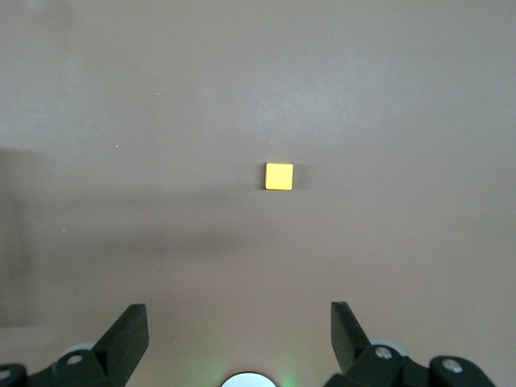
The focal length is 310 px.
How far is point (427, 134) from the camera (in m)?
0.637
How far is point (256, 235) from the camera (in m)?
0.672
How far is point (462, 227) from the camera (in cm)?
67.0
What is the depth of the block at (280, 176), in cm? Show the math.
Real size ≈ 6.0 cm
Edge pixels: (263, 175), (294, 177)
Size in pixels = √((294 − 263)² + (177 − 175)²) = 31 px
Distance = focal length × real size / size in pixels = 310 × 6.0 / 31 = 60.0 cm
